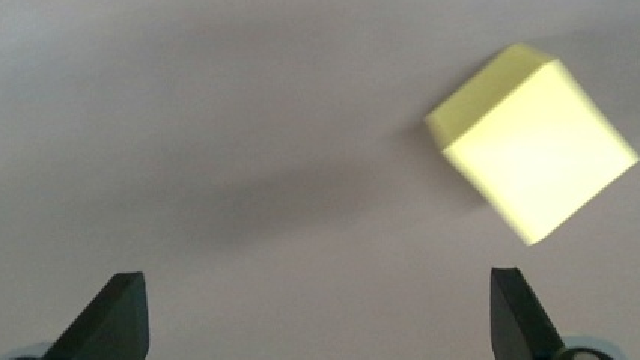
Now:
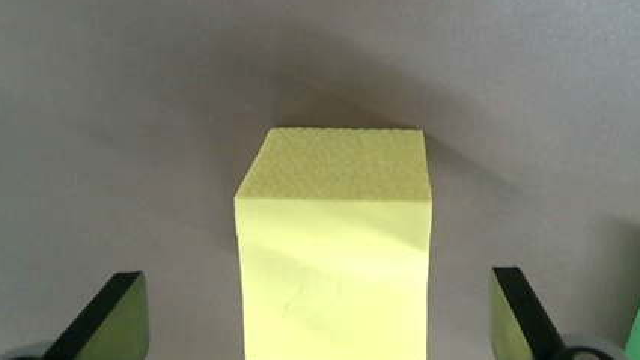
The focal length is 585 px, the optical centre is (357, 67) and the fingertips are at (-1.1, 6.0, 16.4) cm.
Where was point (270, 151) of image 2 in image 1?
[445, 118]
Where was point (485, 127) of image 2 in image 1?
[546, 9]
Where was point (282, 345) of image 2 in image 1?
[539, 209]
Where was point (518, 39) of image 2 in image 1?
out of view
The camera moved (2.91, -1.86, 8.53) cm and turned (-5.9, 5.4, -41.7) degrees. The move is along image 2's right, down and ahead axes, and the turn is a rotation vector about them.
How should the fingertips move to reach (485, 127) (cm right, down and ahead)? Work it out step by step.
In image 1: (546, 9)
Lens distortion: small
With the camera's turn undone = (546, 9) rotated by (5.9, -5.4, 41.7) degrees = (503, 74)
Shift in y = 74 − 127 = -53 px
Pixels from centre = 74 − 67 = 7 px
Depth = (focal length × move down − pixels from centre × move ahead) ÷ shift = (585 × (-1.86) − 7 × 8.53) ÷ (-53) = (-1088.1 − 59.71) ÷ (-53) = -1147.81 ÷ (-53) = 21.7 cm
Right of the camera = (x − centre x) × depth ÷ focal length = (485 − 357) × 21.7 ÷ 585 = 4.7 cm
Down from the camera = (y − centre y) × depth ÷ focal length = (127 − 67) × 21.7 ÷ 585 = 2.2 cm
From the fingertips = (right, down, depth) − fingertips = (4.7, 2.2, 21.7) − (-1.1, 6.0, 16.4) = (5.8, -3.8, 5.3) cm
Between the fingers? no
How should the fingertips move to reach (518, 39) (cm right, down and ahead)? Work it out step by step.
In image 1: out of view, so can't triangulate
Depth by eye ≈ 21.5 cm
Right of the camera = (x − centre x) × depth ÷ focal length = (518 − 357) × 21.5 ÷ 585 = 5.9 cm
Down from the camera = (y − centre y) × depth ÷ focal length = (39 − 67) × 21.5 ÷ 585 = -1.0 cm
From the fingertips = (right, down, depth) − fingertips = (5.9, -1.0, 21.5) − (-1.1, 6.0, 16.4) = (7.0, -7.0, 5.1) cm
Between the fingers? no
